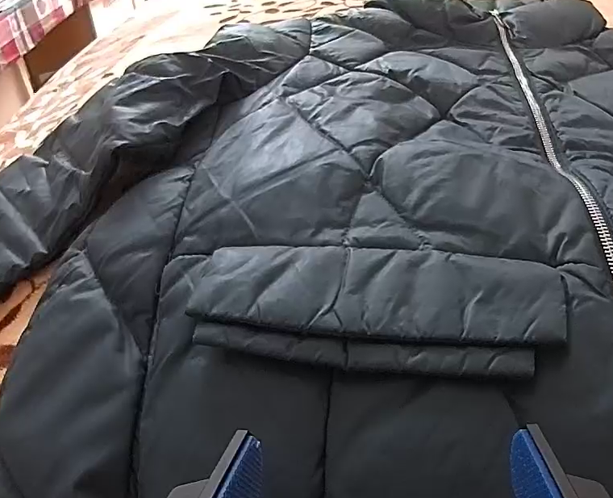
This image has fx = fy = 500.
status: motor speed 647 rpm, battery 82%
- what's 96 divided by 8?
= 12
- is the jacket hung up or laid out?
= laid out flat
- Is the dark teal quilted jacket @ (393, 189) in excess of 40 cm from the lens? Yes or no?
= No
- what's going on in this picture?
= a dark quilted puffer jacket is laid out on a brown and cream patterned cover, with two gripper fingertips showing at the bottom edge.
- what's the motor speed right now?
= 647 rpm
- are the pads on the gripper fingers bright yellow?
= no, they're blue
